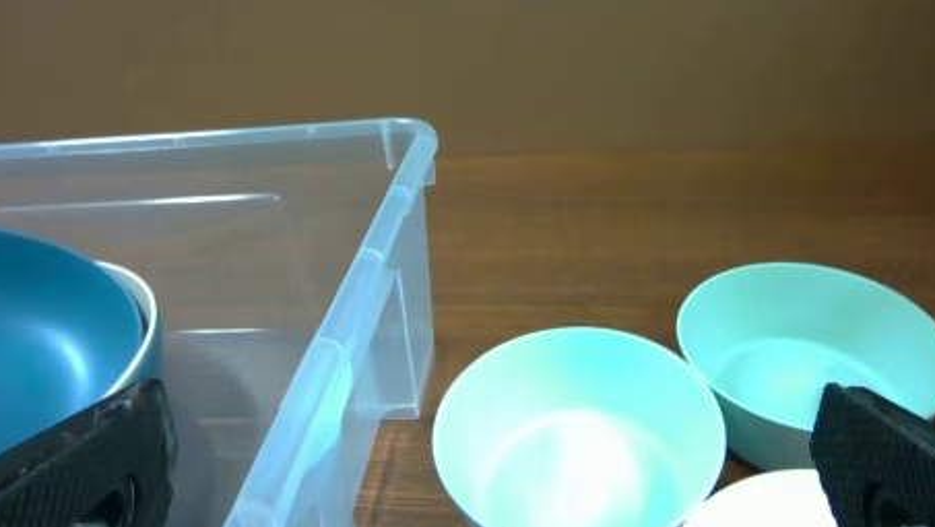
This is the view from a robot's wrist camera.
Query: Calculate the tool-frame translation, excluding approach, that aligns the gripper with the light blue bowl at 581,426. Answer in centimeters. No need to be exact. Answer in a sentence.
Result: Shift 3cm right and 18cm down.
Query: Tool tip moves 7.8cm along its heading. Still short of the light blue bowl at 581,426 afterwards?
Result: yes
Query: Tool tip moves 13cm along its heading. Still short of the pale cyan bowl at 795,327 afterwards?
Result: yes
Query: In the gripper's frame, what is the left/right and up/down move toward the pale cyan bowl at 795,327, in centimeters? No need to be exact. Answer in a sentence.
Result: Shift 15cm right and 16cm down.
